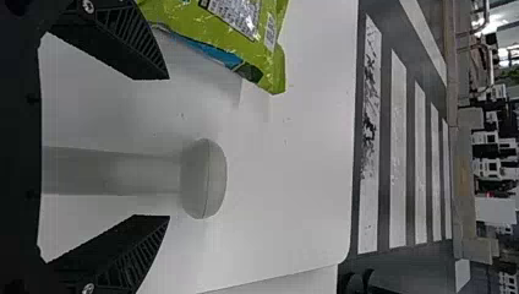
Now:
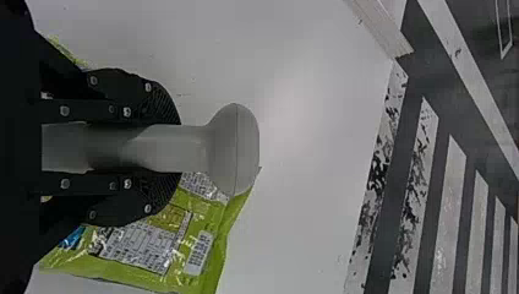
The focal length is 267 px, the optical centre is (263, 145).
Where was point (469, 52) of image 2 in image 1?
out of view
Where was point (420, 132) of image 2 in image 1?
[367, 48]
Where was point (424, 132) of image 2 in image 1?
[370, 48]
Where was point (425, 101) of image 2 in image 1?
[369, 18]
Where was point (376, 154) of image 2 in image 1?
hidden
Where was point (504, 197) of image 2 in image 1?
[437, 103]
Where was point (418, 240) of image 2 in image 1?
[377, 144]
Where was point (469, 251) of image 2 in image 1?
[415, 150]
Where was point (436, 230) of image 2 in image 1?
[390, 135]
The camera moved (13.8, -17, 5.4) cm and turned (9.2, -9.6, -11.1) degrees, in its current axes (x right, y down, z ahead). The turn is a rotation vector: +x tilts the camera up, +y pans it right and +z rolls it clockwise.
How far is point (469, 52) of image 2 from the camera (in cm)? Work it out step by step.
In image 1: out of view, so can't triangulate
Estimated depth ≈ 342.4 cm
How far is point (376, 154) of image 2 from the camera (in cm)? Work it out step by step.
In image 1: hidden, so can't triangulate
Estimated depth ≈ 193.5 cm
